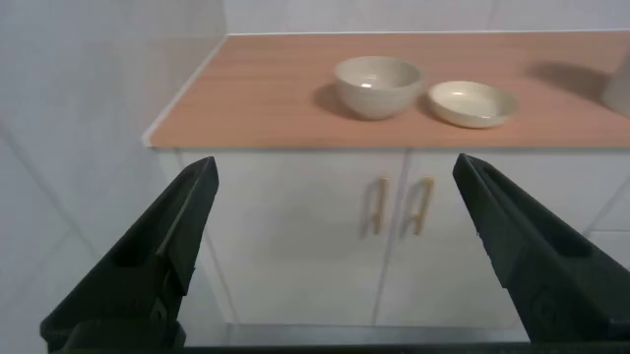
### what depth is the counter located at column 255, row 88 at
~57.3 centimeters

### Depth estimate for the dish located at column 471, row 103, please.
~50.9 centimeters

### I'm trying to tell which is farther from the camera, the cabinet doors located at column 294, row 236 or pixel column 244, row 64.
Pixel column 244, row 64

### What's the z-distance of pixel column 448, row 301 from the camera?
~67.3 centimeters

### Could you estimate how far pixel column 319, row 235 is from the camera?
~56.1 centimeters

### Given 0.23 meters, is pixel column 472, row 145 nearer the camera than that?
No

